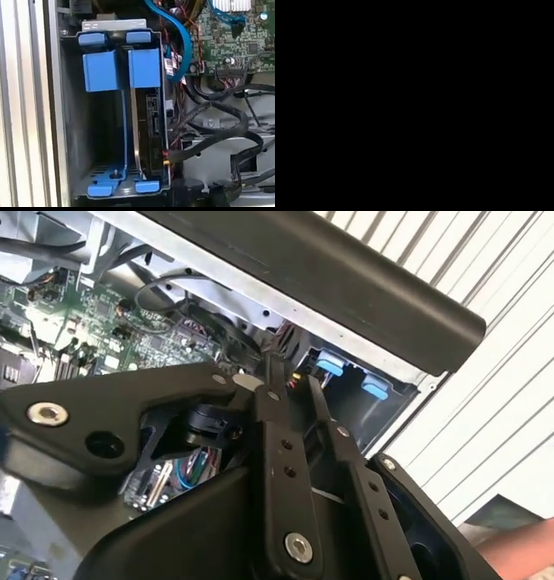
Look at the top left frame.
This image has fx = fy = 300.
Farther one, point (x=235, y=164) or point (x=107, y=48)?
=> Point (x=235, y=164).
Farther one, point (x=0, y=59) or the disk at pixel (x=151, y=115)?
=> Point (x=0, y=59).
Farther one, point (x=236, y=177) or point (x=61, y=59)?
=> Point (x=236, y=177).
From the camera, how far is point (x=256, y=182)? In inches, please. A rough figure will do.
=> ~10 inches.
If I'm looking through this camera, how far away is point (x=66, y=93)? In inches, please. A rough figure will do.
=> ~9 inches.
Let me check the distance from point (x=235, y=164) to the disk at pixel (x=151, y=115). In inches, please. A rough figure will do.
=> ~4 inches.
distance point (x=0, y=59) and point (x=61, y=59)
In inches, please. A rough figure will do.
=> ~8 inches.
